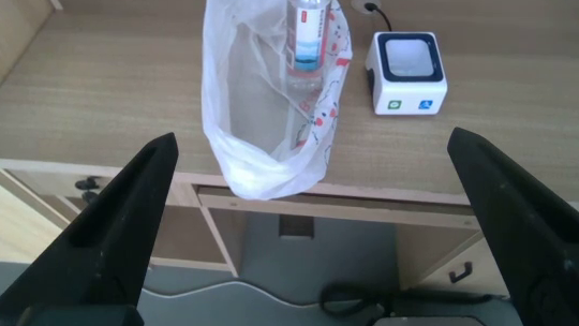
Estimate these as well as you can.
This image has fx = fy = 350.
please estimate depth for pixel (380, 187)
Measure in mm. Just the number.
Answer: 461
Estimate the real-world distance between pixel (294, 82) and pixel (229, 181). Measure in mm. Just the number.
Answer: 198
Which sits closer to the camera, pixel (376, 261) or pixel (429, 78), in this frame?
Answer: pixel (429, 78)
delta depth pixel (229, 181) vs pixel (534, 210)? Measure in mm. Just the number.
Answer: 324
